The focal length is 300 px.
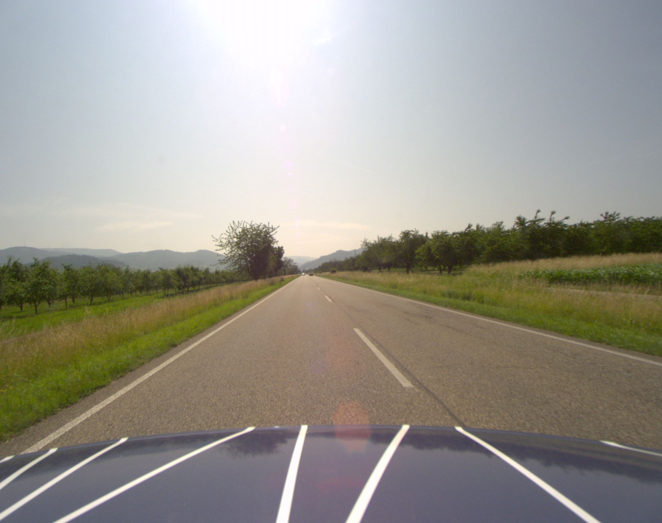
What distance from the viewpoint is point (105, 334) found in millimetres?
7407

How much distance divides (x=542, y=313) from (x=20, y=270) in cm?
4436

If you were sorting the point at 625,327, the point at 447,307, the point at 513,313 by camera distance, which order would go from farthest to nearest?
the point at 447,307 > the point at 513,313 > the point at 625,327

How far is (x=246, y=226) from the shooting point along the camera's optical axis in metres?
51.0

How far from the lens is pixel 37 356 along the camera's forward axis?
5249 mm

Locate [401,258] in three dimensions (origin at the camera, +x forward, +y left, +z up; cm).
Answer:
(5538, -1220, 48)

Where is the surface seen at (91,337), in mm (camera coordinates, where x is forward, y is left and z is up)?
(7724, 6729, -2130)

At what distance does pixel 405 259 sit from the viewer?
56490 mm

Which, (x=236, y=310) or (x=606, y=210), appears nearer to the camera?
(x=236, y=310)

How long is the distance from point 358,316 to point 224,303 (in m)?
10.8

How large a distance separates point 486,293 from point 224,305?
13969 mm

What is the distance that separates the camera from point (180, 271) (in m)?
53.0

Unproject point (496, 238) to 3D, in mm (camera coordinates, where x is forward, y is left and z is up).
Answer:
(44077, -22509, 3076)

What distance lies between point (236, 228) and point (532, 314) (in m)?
45.7

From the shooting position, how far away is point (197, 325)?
32.7 ft

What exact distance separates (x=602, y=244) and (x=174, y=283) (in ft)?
224

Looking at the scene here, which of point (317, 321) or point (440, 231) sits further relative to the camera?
point (440, 231)

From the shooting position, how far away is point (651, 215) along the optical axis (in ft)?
203

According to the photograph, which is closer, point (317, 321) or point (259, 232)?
point (317, 321)

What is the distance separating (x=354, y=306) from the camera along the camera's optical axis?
14.1 meters

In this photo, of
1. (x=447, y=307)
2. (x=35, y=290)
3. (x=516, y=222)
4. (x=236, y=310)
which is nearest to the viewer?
(x=447, y=307)

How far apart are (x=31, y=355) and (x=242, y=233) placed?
146ft

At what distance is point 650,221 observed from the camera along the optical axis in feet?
200
